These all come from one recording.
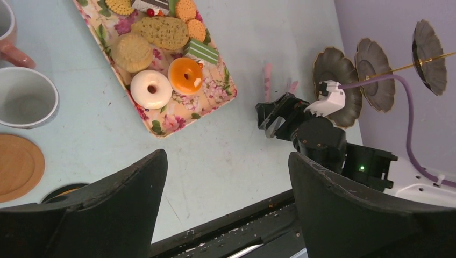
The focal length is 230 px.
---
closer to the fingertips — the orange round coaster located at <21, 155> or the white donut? white donut
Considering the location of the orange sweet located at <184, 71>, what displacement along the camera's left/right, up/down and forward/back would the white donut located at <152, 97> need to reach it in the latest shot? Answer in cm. right: 4.7, up: 5.2, forward: 3.6
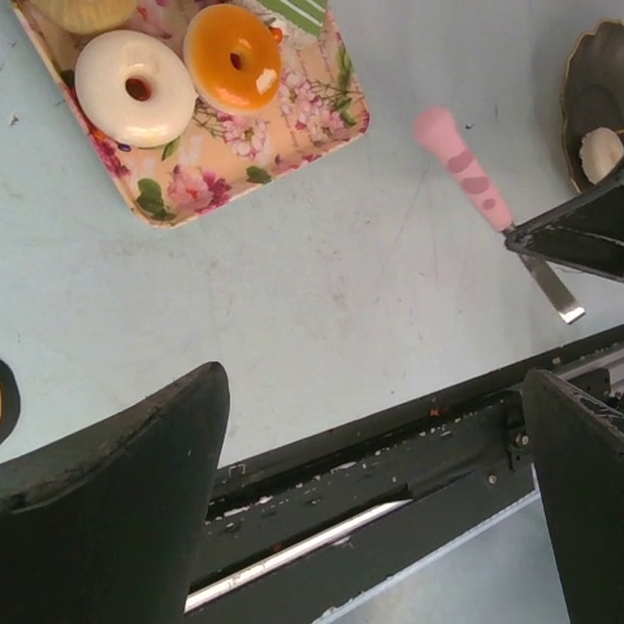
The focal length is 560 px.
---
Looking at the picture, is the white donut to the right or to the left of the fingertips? left
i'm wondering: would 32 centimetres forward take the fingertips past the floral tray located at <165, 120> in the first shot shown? Yes.
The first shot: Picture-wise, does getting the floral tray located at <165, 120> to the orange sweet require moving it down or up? up
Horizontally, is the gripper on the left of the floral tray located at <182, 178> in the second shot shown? No.
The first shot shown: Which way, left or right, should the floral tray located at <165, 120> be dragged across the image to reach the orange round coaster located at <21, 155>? left
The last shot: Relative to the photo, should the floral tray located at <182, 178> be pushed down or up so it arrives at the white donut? up
